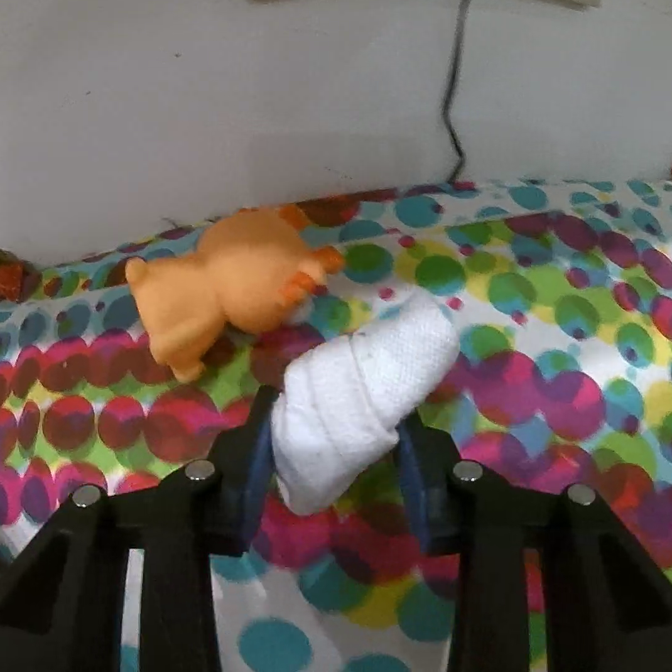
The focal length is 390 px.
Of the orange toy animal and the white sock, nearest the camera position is the white sock.
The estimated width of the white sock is 3.4 centimetres.
